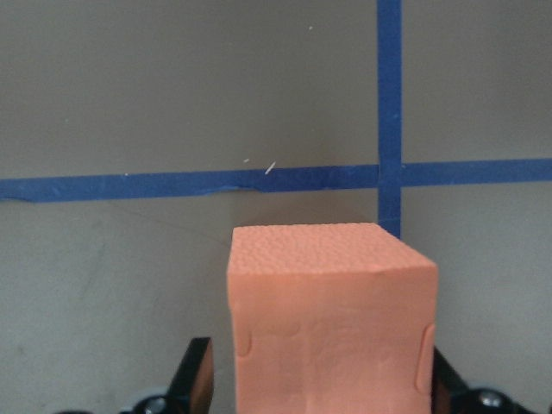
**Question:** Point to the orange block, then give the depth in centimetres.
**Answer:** <332, 320>, 11.0 cm

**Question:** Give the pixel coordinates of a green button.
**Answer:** No green button visible.

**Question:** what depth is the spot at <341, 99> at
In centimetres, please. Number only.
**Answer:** 15.9

